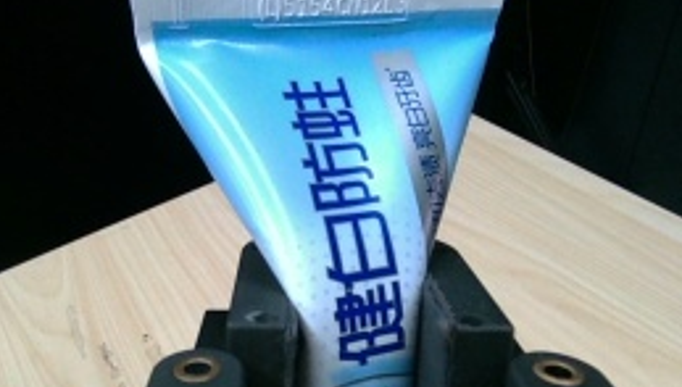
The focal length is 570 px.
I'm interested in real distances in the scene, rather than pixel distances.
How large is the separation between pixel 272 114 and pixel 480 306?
1.59 inches

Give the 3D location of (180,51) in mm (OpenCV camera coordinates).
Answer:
(-25, -22, 88)

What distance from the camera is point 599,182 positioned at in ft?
1.324

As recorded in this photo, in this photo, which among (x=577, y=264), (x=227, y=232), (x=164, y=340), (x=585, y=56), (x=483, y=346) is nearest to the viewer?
(x=483, y=346)

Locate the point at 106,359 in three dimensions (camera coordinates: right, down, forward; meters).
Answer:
(-0.131, 0.092, 0.303)

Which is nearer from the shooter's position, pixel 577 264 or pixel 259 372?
pixel 259 372

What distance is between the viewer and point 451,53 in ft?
0.316

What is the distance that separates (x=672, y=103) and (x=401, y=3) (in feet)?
4.076

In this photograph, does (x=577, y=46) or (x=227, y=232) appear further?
(x=577, y=46)

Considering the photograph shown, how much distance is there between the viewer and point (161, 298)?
0.338 meters

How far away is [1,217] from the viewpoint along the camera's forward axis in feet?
2.425

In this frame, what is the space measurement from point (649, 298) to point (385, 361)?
0.945 feet

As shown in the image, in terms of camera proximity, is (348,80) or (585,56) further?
(585,56)

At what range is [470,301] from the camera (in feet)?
0.254

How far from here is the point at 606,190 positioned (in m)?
0.396

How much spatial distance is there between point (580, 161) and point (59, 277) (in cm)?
123.0

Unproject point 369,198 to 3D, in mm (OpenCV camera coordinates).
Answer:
(4, 1, 84)

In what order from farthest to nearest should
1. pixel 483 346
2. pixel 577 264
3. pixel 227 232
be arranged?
pixel 227 232 → pixel 577 264 → pixel 483 346

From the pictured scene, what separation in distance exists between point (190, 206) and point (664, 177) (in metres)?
1.130

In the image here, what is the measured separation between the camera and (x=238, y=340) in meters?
0.072

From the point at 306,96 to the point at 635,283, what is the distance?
0.300 meters

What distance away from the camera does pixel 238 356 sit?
0.236 feet

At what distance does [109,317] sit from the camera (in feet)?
1.075
